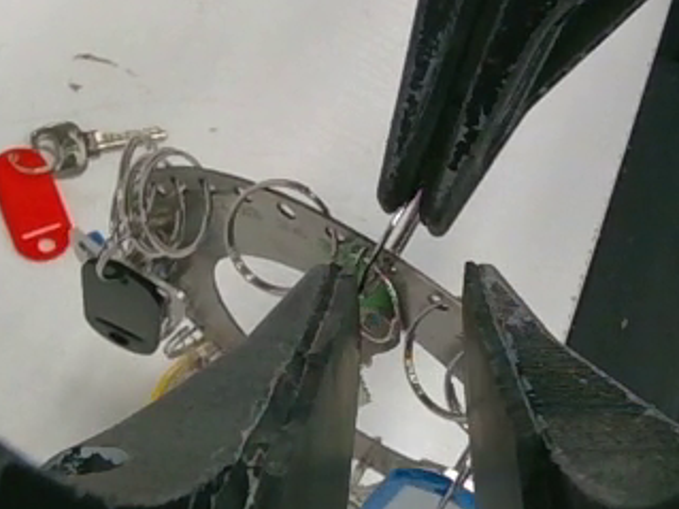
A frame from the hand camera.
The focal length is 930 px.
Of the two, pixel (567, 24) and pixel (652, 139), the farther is pixel (652, 139).
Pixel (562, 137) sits 0.436 m from the camera.
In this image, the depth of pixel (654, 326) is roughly 0.403 m.
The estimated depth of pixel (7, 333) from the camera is 0.355 m.
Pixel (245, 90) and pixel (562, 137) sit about 0.152 m from each other.
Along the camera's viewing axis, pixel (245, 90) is 0.415 m out.
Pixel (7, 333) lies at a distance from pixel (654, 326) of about 0.265 m.
